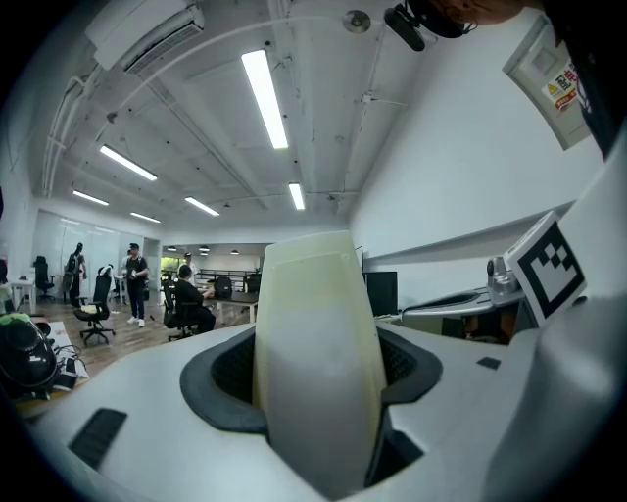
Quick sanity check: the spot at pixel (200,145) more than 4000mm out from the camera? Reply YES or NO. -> NO
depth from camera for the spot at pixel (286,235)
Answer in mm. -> roughly 4925mm
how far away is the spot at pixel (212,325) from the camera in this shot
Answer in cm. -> roughly 192.6cm
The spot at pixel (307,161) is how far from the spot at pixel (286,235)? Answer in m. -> roughly 2.723m
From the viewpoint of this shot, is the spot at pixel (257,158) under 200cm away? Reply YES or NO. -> NO
